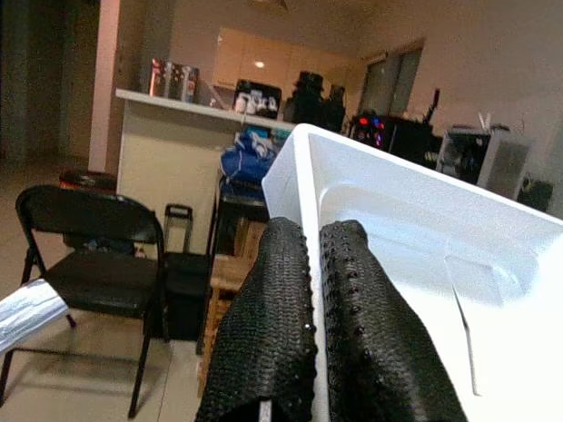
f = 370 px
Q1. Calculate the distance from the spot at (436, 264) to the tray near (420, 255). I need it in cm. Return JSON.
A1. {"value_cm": 1.0}

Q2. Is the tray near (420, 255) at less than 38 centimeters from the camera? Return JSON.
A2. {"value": true}

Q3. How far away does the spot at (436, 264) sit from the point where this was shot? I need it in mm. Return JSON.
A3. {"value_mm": 184}

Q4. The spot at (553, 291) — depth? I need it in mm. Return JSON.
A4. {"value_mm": 194}

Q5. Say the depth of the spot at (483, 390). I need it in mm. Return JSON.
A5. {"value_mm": 153}

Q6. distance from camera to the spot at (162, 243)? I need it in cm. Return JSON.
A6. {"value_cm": 109.2}

